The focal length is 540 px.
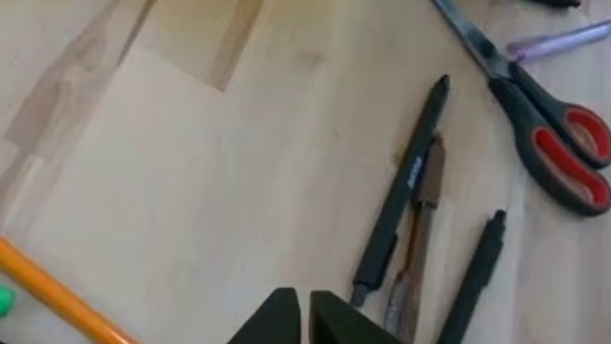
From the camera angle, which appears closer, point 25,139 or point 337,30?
point 25,139

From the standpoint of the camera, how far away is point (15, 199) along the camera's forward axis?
0.176 meters

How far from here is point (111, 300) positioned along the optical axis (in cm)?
18.0

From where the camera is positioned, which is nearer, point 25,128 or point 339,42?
point 25,128

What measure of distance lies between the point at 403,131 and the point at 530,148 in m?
0.086

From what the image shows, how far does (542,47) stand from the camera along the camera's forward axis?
365 millimetres

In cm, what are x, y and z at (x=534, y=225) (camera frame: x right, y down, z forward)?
(12.6, 3.0, 30.7)

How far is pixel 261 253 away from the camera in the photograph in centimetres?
21.7

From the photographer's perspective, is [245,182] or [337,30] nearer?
[245,182]

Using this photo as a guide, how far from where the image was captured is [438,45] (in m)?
0.318

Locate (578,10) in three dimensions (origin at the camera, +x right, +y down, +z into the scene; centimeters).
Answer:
(19.4, -11.4, 41.2)

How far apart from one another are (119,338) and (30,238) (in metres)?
0.046

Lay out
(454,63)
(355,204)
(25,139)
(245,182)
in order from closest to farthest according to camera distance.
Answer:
(25,139) < (245,182) < (355,204) < (454,63)

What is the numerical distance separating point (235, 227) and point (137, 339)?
0.059 metres

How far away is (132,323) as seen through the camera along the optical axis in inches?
7.14

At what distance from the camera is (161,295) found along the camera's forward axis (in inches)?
7.48

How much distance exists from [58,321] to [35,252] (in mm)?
25

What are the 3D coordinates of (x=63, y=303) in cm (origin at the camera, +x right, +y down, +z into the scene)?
(-8.1, 4.3, 16.8)

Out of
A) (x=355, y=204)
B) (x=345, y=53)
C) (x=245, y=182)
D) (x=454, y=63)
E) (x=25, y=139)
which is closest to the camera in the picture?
(x=25, y=139)

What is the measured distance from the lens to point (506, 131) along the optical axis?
323 mm

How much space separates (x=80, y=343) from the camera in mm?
170

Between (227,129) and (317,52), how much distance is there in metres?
0.070

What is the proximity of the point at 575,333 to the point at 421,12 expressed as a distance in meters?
0.197
